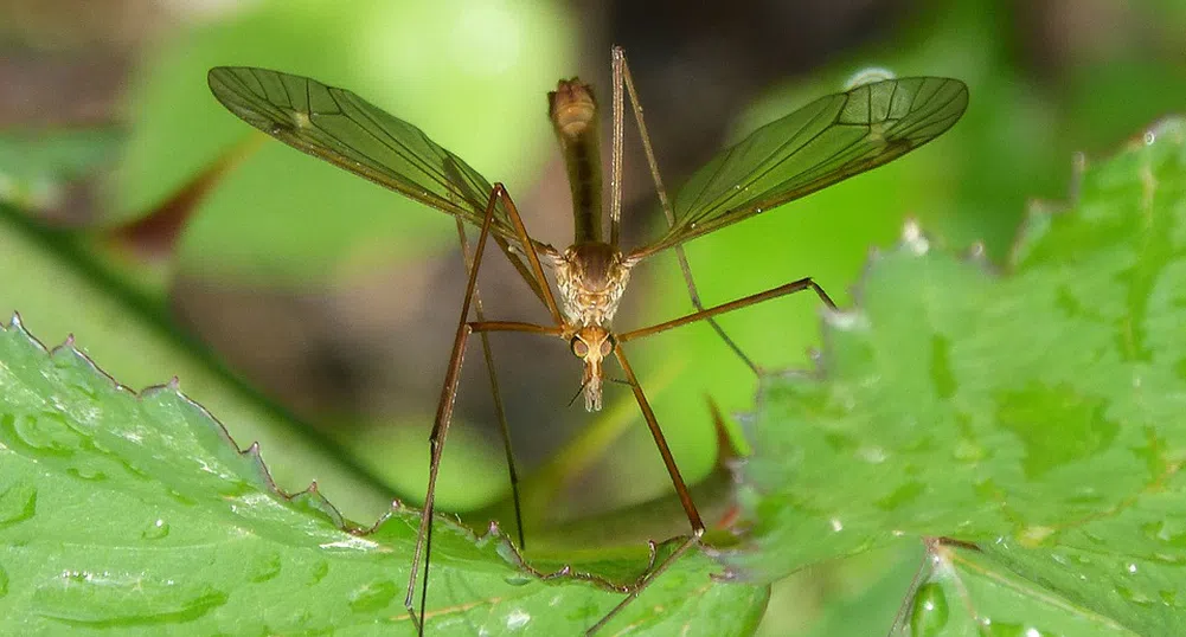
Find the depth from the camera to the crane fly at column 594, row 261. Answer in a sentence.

The image puts the crane fly at column 594, row 261 at a depth of 72 mm.

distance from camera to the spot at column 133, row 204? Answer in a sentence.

The camera is separated from the spot at column 133, row 204 by 83 mm.

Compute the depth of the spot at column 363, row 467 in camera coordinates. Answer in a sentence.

In camera coordinates, the spot at column 363, row 467 has a depth of 77 mm.

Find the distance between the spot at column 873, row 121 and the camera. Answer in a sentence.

The depth of the spot at column 873, row 121 is 70 mm.

